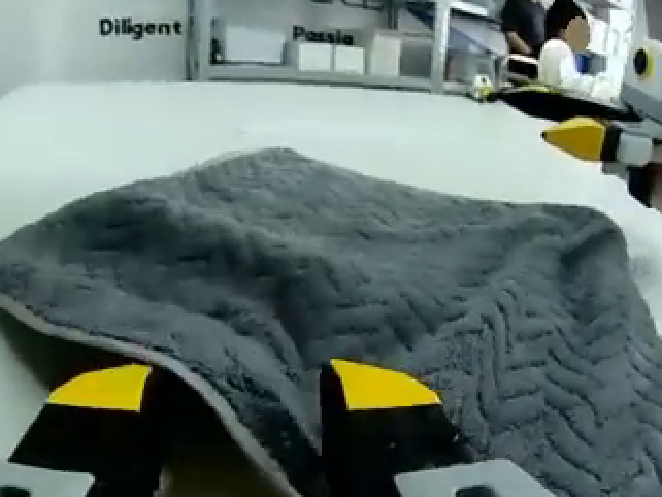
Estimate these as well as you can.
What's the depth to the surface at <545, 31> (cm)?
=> 224.0 cm
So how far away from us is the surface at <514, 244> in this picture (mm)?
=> 301 mm
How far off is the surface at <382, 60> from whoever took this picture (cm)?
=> 270.8 cm
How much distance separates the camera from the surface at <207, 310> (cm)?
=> 18.8 cm
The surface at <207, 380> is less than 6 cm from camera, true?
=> nope
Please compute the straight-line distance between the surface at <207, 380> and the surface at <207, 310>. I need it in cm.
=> 5.8 cm
